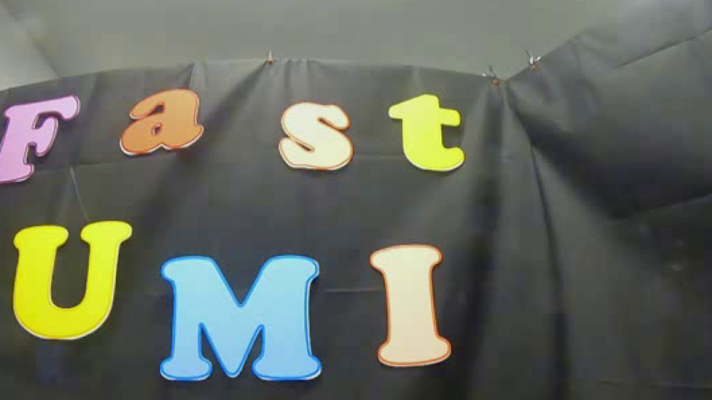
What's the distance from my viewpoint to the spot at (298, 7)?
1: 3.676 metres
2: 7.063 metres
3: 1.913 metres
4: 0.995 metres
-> 3
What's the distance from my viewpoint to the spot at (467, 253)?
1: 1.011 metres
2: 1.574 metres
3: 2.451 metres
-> 1
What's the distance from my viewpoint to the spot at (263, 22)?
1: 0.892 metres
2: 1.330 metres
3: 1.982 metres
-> 3
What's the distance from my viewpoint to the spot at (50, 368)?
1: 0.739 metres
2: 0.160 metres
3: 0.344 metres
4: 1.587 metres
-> 1
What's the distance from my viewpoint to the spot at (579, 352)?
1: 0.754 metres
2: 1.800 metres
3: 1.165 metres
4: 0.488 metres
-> 1
